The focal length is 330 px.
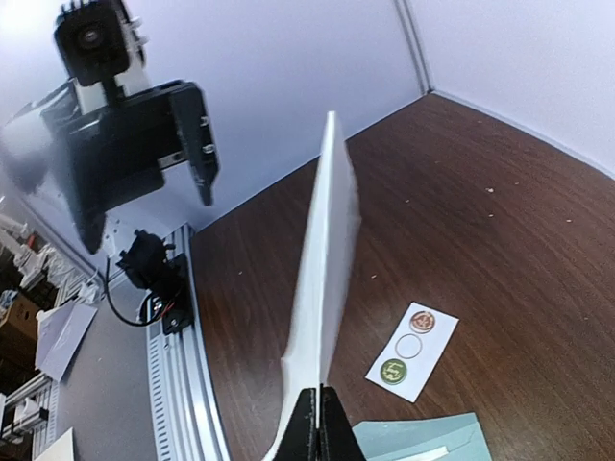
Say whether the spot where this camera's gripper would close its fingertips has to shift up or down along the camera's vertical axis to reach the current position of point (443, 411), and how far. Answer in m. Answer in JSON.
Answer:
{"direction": "down", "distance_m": 0.143}

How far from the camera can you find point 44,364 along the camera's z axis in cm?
58.2

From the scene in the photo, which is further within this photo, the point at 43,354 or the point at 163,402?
the point at 43,354

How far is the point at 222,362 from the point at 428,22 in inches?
31.99

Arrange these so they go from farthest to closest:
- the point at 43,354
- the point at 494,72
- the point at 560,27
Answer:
the point at 43,354
the point at 494,72
the point at 560,27

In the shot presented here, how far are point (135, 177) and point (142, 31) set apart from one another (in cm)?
49.9

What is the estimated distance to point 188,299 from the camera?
0.573 m

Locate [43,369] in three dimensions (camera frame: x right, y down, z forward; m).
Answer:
(-0.676, 0.355, 0.573)

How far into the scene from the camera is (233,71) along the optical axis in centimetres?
61.3

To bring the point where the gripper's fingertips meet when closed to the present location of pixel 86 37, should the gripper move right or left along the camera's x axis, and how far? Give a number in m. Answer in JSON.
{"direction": "left", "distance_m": 0.120}

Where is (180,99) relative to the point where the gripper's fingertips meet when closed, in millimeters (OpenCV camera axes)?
(-81, -132, 83)

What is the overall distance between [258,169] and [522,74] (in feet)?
1.993

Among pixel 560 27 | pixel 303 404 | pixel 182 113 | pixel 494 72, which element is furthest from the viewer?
pixel 494 72

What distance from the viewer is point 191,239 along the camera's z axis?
0.717 m

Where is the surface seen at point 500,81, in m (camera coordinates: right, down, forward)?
(0.381, -0.298, 0.539)

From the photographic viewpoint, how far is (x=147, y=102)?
0.174 m

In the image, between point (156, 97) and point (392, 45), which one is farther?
point (392, 45)

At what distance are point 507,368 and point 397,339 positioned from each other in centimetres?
14.1

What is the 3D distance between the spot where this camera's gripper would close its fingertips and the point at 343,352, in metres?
0.325

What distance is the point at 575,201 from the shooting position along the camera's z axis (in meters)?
0.383

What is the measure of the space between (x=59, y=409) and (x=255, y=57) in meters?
0.898

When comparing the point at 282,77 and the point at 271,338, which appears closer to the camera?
the point at 271,338

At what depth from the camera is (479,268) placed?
39.3 centimetres

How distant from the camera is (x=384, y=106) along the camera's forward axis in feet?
2.601

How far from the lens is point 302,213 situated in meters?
0.618

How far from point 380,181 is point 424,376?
36.6 centimetres

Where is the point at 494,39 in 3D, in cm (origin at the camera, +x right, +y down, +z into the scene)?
(34.8, -36.0, 48.3)
